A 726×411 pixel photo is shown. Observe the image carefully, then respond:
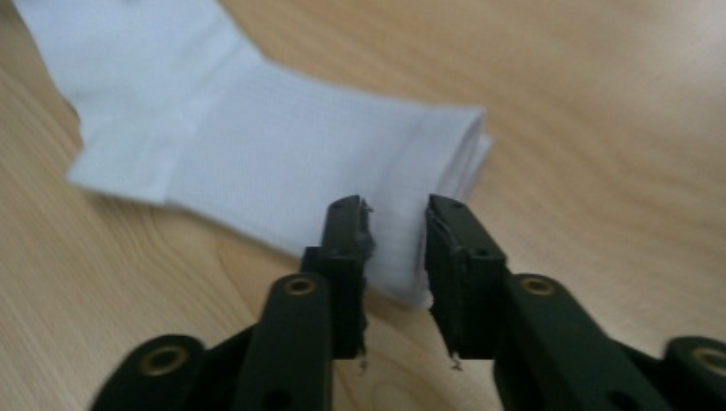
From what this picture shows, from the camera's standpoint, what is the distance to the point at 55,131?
0.171 metres

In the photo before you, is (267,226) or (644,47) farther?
(644,47)

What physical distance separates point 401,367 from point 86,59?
20.3 cm

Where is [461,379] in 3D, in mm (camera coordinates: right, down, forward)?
(32, 55, 118)

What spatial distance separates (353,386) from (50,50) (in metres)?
0.217

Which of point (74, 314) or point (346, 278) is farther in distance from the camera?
point (74, 314)

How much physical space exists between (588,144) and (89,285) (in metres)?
0.200

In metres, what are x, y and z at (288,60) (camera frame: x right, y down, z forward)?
(-0.035, -0.068, 0.175)

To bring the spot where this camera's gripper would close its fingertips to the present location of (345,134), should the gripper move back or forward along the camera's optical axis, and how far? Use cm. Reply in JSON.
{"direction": "forward", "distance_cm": 3.9}

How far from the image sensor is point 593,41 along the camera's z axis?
165mm

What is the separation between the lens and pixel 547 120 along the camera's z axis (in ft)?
0.496

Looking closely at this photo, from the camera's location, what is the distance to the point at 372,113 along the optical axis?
0.155m

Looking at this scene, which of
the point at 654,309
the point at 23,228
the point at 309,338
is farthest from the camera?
the point at 23,228

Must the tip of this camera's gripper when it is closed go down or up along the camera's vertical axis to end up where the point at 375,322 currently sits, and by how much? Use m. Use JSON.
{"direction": "down", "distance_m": 0.033}

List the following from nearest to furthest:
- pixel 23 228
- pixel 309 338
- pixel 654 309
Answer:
pixel 309 338 → pixel 654 309 → pixel 23 228

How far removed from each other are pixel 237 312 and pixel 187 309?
0.019 metres

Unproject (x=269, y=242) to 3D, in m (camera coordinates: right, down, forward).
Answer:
(-0.032, 0.013, 0.128)

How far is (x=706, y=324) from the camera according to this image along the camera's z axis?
118 millimetres

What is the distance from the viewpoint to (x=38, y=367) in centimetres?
13.0

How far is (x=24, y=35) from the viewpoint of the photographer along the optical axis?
19.8 centimetres

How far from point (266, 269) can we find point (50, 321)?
0.273 feet

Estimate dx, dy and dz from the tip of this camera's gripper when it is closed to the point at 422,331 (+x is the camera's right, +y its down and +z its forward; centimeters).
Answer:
(1.1, 3.6, 1.2)

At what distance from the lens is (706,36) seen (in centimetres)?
16.0

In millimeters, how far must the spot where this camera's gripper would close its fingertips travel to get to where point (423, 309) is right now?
28

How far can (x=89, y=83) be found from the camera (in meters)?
0.175

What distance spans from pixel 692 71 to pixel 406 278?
0.509 feet
